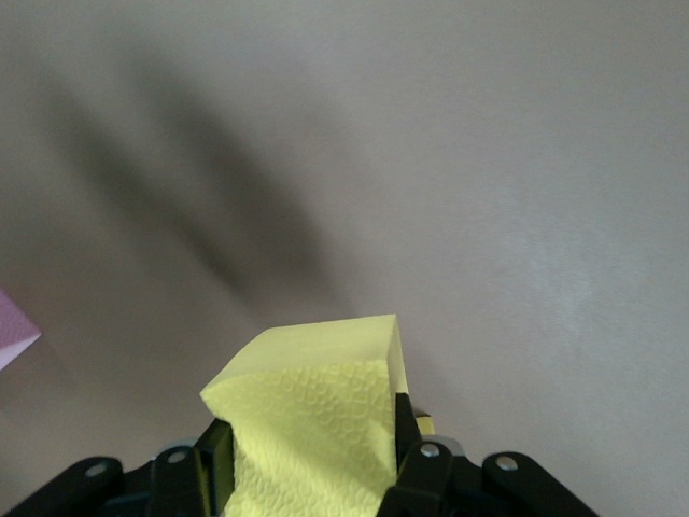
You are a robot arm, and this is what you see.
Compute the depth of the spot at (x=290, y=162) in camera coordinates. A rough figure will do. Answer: ~11 in.
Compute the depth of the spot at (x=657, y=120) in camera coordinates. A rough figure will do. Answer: ~10 in.
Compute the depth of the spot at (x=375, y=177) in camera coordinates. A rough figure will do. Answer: ~11 in.
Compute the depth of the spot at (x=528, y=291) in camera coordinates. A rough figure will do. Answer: ~11 in.
